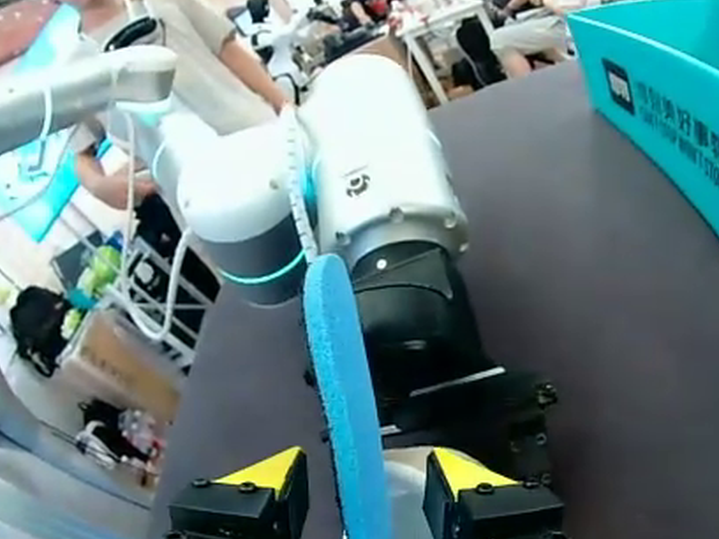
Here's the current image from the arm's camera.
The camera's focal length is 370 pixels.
<question>Does the point at [510, 423] fall at a range of less than 2.5 inches from the camera?</question>
<answer>nope</answer>
<question>Looking at this photo, is the point at [293, 73] or the point at [221, 450] farther from where the picture was taken?</question>
<answer>I think the point at [293, 73].</answer>
<question>Need to know if the point at [332, 43] is further from the camera than the point at [390, 39].</question>
<answer>yep</answer>
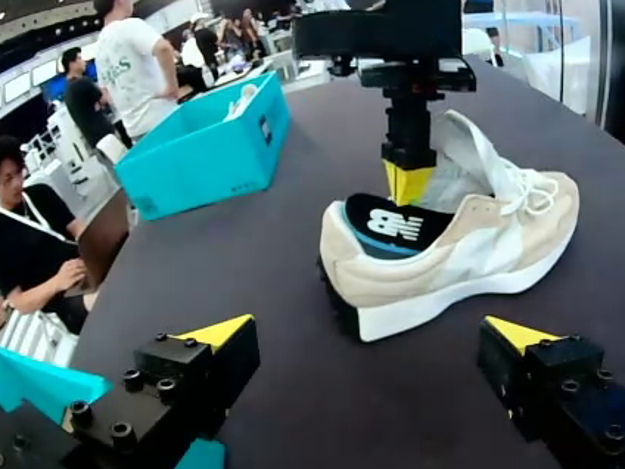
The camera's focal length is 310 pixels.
<question>Does the shoe at [484, 239] fall at a range of less than 6 inches from the camera?</question>
<answer>nope</answer>
<question>Looking at this photo, is the point at [274, 407] or the point at [615, 99] farther from where the picture was taken?</question>
<answer>I think the point at [615, 99].</answer>
<question>Need to know if the point at [622, 204] is further from the camera than the point at [575, 62].</question>
<answer>nope</answer>
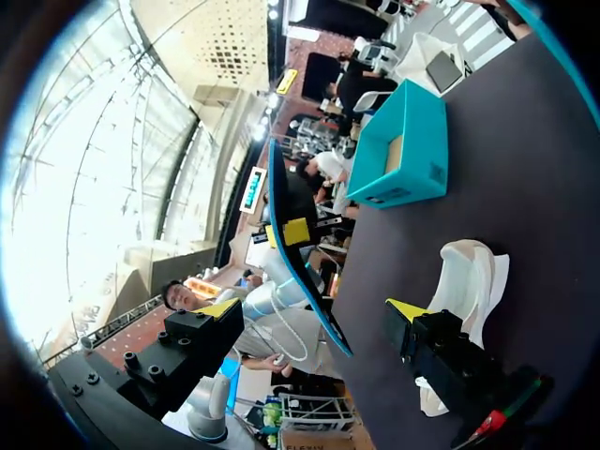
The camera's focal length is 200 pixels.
<question>Does the point at [173, 206] fall at a range of less than 100 inches from the camera?</question>
<answer>nope</answer>
<question>Looking at this photo, is the point at [288, 65] or the point at [391, 272] farther from where the picture was taken?</question>
<answer>I think the point at [288, 65].</answer>
<question>Need to know if the point at [216, 231] is further from the camera than the point at [452, 217].</question>
<answer>yep</answer>
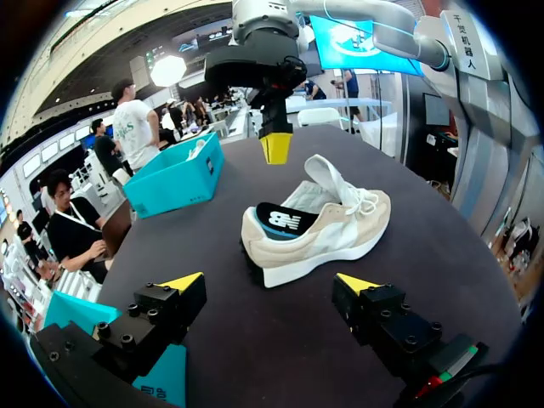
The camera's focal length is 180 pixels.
<question>Does the shoe at [319, 224] fall at a range of less than 20 inches from the camera?</question>
<answer>yep</answer>
<question>Looking at this photo, is the point at [212, 148] or the point at [357, 327] farther from where the picture was taken?</question>
<answer>I think the point at [212, 148].</answer>
<question>Need to know if the point at [331, 65] is further from the camera than the point at [229, 353].</question>
<answer>yep</answer>
